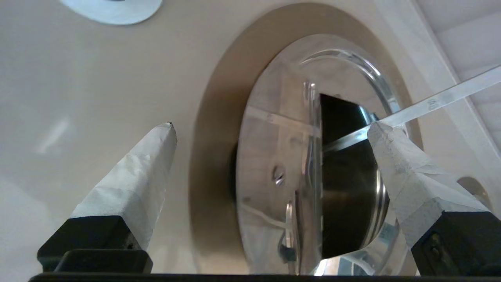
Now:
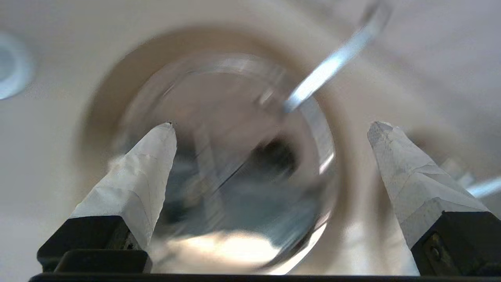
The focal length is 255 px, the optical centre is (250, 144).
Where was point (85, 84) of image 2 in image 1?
[214, 32]
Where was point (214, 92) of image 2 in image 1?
[332, 86]
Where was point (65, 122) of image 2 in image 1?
[186, 73]
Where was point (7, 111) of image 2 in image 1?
[123, 36]
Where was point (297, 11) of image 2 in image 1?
[414, 23]
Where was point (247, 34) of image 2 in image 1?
[367, 32]
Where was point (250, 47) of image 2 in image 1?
[367, 46]
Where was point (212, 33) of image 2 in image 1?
[338, 18]
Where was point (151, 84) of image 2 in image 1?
[279, 56]
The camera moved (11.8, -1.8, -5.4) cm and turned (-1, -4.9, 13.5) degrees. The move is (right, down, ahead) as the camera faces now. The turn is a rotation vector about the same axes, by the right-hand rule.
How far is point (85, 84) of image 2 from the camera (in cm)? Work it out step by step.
Match in image 1: (214, 32)
Lens distortion: small
Without the rotation = (214, 32) rotated by (1, 4.9, -13.5) degrees = (210, 37)
Parallax in x = 210 - 85 = 125 px
Pixels from centre = 210 - 250 = -40 px
Depth = (focal length * move right - pixels from centre * move ahead) / parallax = (255 * 11.8 - (-40) * (-5.4)) / 125 = (3009 - 216) / 125 = 2793 / 125 = 22.3 cm
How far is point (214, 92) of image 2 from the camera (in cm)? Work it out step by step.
Match in image 1: (332, 86)
Lens distortion: small
Without the rotation = (332, 86) rotated by (1, 4.9, -13.5) degrees = (340, 59)
Parallax in x = 340 - 214 = 126 px
Pixels from centre = 340 - 250 = 90 px
Depth = (focal length * move right - pixels from centre * move ahead) / parallax = (255 * 11.8 - 90 * (-5.4)) / 126 = (3009 - (-486)) / 126 = 3495 / 126 = 27.7 cm
